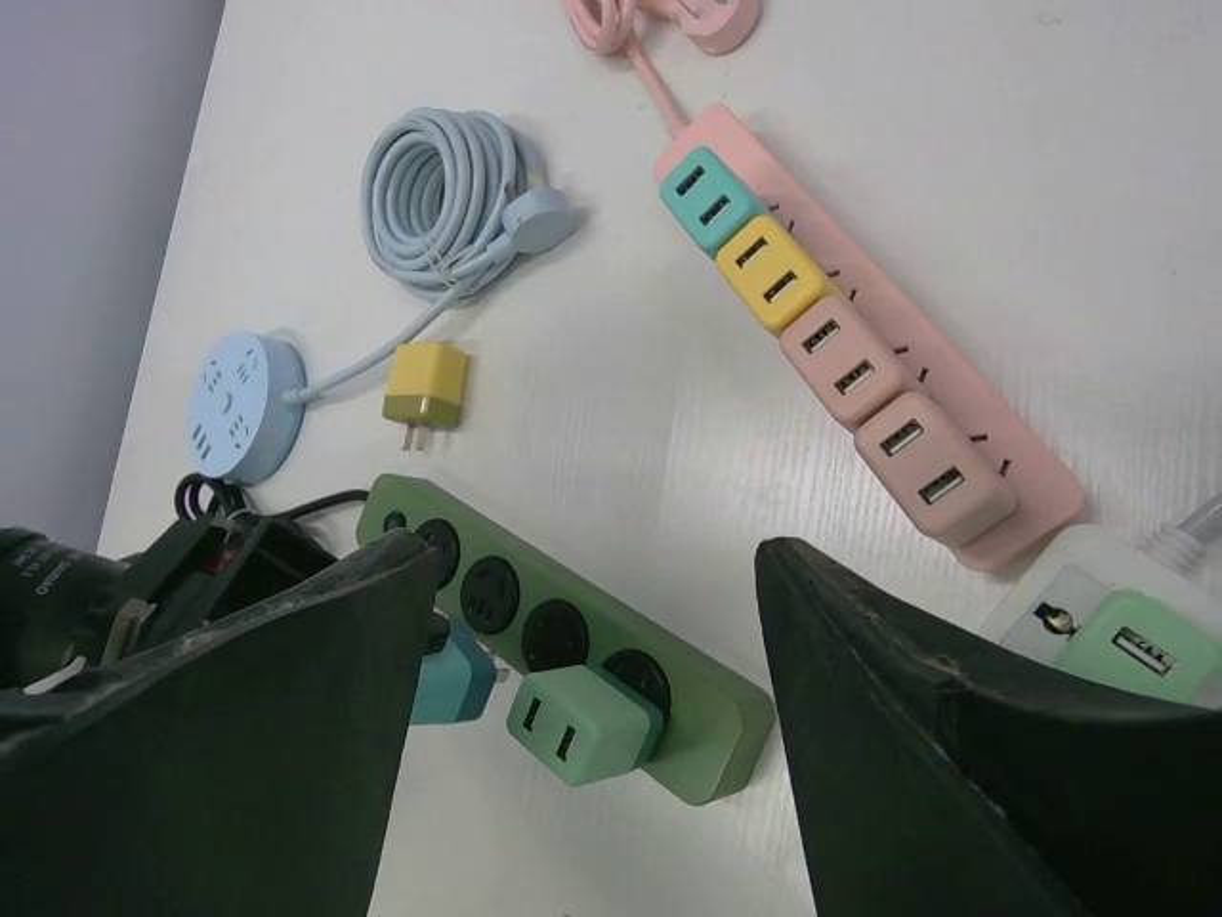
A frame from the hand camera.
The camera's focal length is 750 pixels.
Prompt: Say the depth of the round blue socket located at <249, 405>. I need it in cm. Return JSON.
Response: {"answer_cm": 50.9}

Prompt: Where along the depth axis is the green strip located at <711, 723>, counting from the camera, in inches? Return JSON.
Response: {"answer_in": 11.1}

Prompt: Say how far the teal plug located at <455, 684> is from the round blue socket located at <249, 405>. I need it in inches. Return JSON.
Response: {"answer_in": 12.5}

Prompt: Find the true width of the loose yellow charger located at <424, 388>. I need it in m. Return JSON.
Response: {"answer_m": 0.044}

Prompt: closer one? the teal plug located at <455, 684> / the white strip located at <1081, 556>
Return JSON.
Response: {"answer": "white strip"}

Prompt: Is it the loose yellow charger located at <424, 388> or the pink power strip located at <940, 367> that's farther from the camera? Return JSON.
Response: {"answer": "loose yellow charger"}

